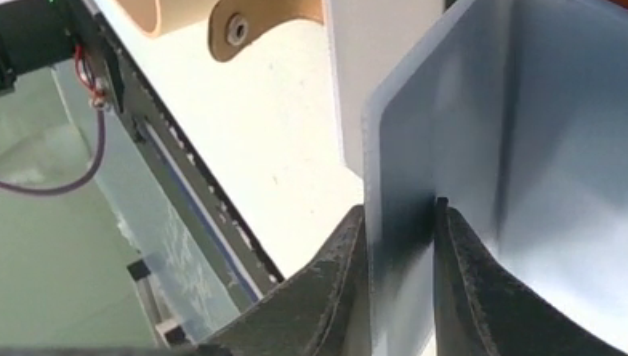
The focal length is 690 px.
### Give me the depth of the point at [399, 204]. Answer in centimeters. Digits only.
12.7

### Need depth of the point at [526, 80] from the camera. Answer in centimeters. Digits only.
14.7

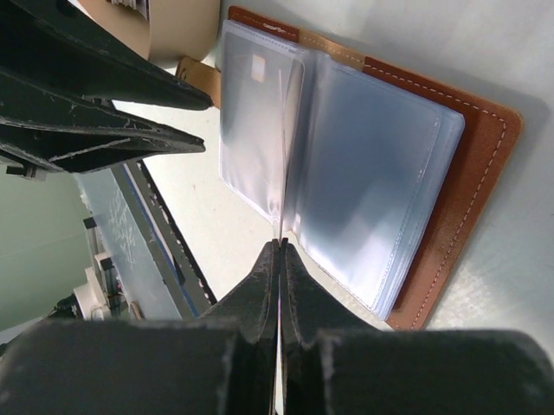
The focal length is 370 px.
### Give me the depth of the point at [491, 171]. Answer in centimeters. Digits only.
11.0

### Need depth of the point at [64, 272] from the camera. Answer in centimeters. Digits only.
186.8

